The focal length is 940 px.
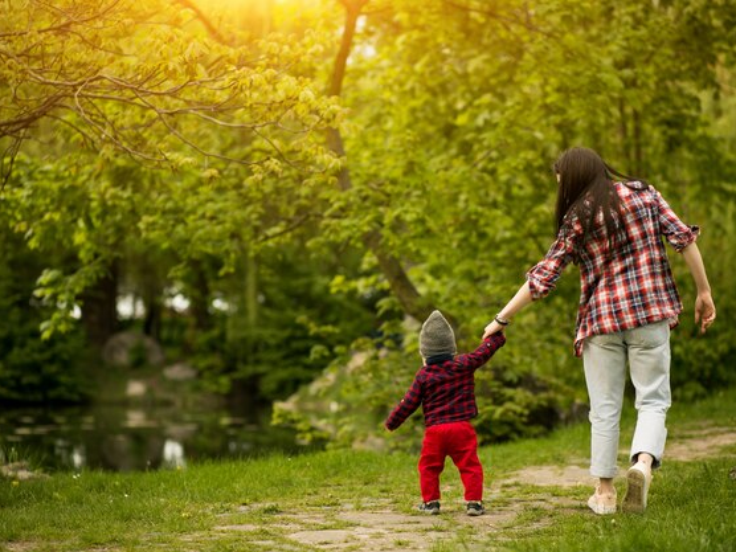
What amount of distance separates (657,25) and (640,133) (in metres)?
2.36

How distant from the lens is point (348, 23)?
10926 mm

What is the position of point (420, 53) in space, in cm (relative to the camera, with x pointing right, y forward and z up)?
(75, 1337, 317)

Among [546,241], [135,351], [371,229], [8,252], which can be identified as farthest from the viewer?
[135,351]

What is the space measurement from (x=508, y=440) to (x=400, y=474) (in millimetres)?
4613

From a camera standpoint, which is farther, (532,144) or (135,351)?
(135,351)

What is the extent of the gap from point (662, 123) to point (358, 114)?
14.4 feet

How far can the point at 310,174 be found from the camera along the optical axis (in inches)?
350

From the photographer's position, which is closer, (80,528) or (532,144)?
(80,528)

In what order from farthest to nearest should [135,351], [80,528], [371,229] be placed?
[135,351], [371,229], [80,528]

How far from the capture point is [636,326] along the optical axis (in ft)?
16.0

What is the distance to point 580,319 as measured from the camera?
5.15 metres

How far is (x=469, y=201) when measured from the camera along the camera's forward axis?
11.2 metres

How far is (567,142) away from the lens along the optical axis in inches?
517

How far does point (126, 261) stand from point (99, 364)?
5.56 metres

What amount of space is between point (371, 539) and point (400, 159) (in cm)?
683

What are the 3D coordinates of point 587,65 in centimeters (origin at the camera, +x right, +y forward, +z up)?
(261, 1116, 251)

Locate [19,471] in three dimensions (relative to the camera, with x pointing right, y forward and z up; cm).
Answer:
(-284, 767, -159)

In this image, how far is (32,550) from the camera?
4415 millimetres

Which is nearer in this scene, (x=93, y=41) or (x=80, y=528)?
(x=80, y=528)

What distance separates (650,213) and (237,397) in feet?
96.1

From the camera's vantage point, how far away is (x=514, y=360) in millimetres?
11657

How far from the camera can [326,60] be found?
13.5 m
